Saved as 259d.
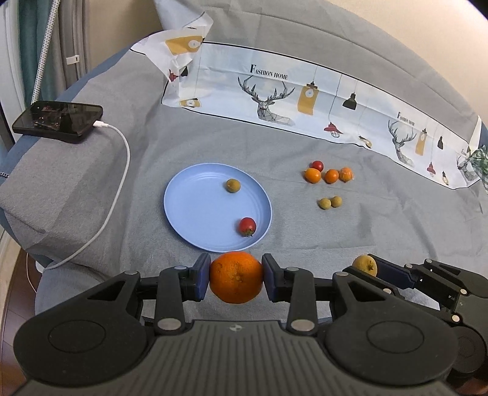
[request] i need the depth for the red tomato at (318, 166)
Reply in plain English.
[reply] The depth is 53.7cm.
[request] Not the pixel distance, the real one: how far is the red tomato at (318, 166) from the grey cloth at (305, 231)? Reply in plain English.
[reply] Estimated: 19.7cm.
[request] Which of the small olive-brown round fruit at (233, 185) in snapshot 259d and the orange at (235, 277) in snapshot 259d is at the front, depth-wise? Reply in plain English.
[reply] The nearer one is the orange.
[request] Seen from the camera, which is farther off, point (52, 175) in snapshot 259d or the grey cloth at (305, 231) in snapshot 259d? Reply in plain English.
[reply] It's the grey cloth at (305, 231) in snapshot 259d.
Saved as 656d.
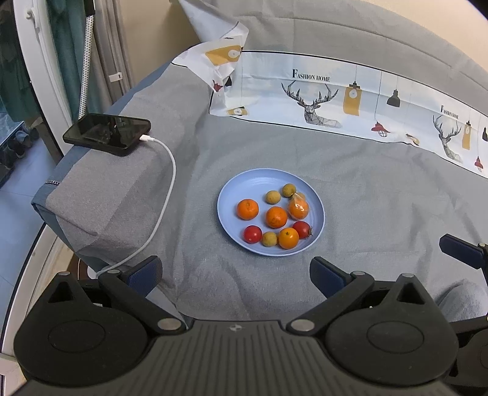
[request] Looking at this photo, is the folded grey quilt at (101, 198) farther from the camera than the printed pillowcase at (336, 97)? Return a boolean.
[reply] false
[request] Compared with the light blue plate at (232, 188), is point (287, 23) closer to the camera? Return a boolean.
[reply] false
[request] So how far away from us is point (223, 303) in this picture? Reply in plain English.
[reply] It's roughly 31.2cm from the lens.
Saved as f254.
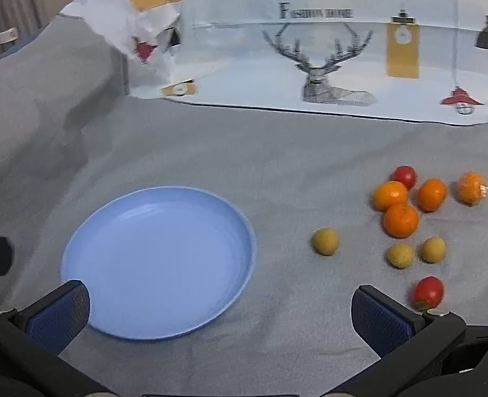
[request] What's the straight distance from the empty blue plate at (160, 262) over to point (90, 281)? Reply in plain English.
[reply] It comes to 7.5cm.
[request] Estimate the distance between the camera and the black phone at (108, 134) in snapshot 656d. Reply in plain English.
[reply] Looks like 28.7cm.
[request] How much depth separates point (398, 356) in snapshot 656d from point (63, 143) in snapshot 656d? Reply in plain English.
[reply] It's 74.3cm farther away.
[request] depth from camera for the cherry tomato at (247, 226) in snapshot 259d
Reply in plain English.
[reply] Approximately 37.7cm.
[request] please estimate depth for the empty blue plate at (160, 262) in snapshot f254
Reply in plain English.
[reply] Depth: 39.5cm.
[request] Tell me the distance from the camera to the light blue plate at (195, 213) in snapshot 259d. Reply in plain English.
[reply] Estimated at 38.9cm.
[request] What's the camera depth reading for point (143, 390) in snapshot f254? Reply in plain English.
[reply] Point (143, 390) in snapshot f254 sits about 30.0cm away.
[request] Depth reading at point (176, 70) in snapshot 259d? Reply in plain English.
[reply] It's 54.2cm away.
